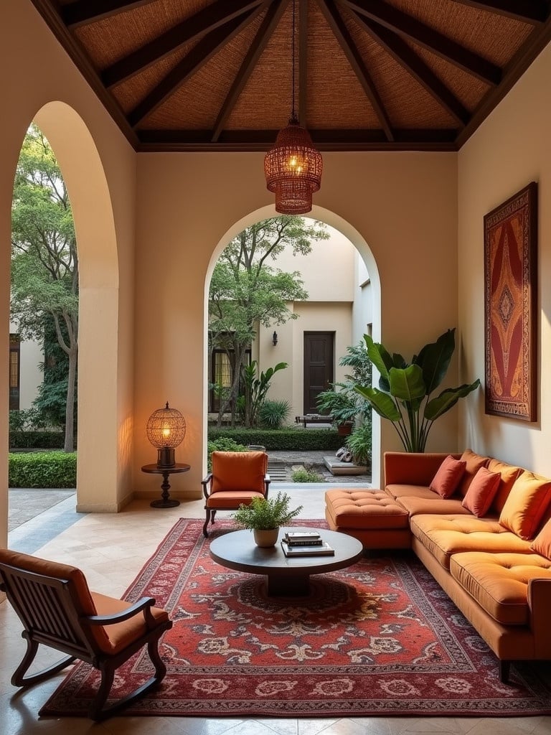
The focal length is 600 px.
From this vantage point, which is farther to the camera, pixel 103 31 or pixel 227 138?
pixel 227 138

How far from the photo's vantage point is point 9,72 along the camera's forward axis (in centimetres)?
421

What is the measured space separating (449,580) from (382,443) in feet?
11.5

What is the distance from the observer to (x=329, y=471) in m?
11.4

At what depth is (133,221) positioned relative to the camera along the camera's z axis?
7.57 meters

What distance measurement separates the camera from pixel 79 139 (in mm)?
6008

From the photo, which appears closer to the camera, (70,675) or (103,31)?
(70,675)

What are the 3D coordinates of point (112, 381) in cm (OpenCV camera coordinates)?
(-190, 16, 694)

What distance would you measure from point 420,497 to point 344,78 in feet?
14.9

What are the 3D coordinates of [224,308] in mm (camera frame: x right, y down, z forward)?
(-1140, -1315, 13234)

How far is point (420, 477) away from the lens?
6.16m

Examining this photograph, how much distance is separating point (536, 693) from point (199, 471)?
522cm

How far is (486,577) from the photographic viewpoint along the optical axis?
11.2ft

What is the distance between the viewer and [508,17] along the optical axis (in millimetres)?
4930

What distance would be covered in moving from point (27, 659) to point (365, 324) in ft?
36.5

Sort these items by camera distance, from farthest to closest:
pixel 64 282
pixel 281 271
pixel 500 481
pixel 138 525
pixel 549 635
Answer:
pixel 281 271, pixel 64 282, pixel 138 525, pixel 500 481, pixel 549 635

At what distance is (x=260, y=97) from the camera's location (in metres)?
6.88

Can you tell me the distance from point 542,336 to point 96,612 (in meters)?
4.02

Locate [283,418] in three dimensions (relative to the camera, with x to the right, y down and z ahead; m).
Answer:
(0.19, 1.24, 14.66)

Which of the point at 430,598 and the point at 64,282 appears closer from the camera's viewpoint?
the point at 430,598

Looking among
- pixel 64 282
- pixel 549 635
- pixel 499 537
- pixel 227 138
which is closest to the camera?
pixel 549 635

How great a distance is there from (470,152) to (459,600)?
5345mm

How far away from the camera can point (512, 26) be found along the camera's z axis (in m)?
5.18
